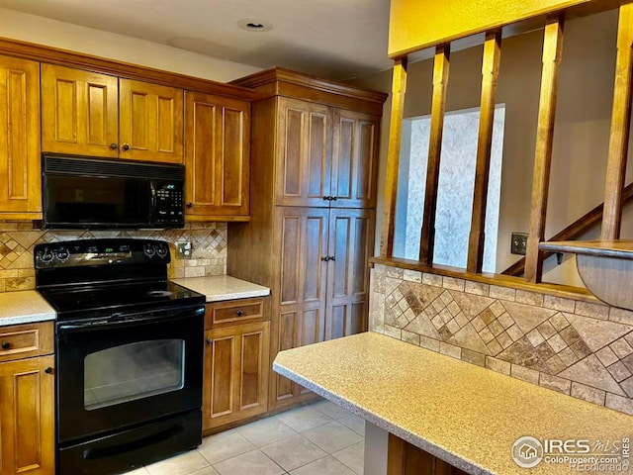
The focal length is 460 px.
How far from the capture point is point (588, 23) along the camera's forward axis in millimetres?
2268

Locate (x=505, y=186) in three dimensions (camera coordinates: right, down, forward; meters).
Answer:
(1.08, -0.29, 2.63)

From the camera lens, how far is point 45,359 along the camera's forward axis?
2.18 metres

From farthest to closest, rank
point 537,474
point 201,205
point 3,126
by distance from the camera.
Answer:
1. point 201,205
2. point 3,126
3. point 537,474

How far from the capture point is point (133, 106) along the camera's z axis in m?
2.60

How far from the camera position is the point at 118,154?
2.58 metres

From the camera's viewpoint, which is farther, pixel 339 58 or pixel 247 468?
pixel 339 58

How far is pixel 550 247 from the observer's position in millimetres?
1187

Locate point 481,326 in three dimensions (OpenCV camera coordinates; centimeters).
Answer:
(58, 31, 163)

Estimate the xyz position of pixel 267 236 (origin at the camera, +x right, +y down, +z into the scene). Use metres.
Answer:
(-0.32, -0.01, 2.99)

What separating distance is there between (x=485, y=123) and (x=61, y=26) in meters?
2.41

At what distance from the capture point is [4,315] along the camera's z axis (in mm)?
2098

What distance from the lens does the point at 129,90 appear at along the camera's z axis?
259cm

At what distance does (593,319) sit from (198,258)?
2528mm

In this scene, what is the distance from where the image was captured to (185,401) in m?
2.64

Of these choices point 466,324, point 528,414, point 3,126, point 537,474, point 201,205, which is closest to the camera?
point 537,474

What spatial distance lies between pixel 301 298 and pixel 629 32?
90.2 inches

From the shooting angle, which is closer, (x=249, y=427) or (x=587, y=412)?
(x=587, y=412)

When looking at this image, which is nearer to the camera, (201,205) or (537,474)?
(537,474)

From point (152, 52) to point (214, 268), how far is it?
1.49m

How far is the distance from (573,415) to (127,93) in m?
2.55

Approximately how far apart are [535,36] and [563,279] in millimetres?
1307

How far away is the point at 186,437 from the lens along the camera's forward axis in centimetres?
265
